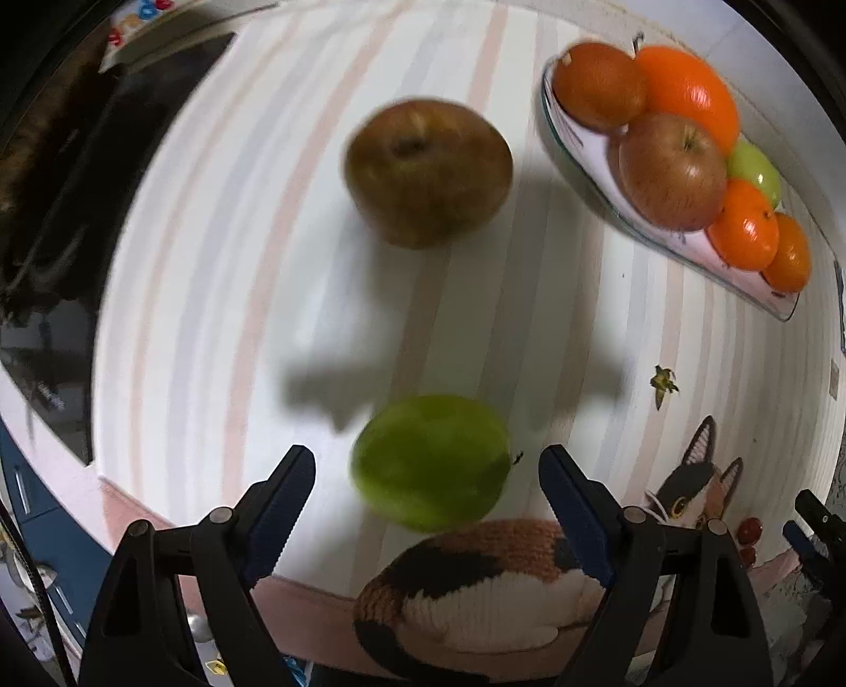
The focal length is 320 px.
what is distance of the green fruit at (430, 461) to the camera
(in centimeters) Approximately 10.1 centimeters.
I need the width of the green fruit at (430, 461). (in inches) Best guess: 2.2 inches.
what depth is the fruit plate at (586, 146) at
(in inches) Depth: 5.0 inches.
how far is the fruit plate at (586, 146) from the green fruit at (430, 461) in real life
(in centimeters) My estimate is 16.9 centimeters.
